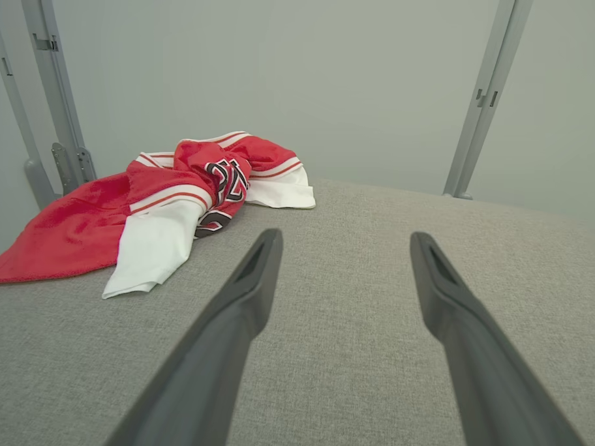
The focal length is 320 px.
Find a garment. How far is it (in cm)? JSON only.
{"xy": [126, 222], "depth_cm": 29.8}
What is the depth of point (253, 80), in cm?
70.6
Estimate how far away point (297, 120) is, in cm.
74.5
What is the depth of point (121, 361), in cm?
20.6
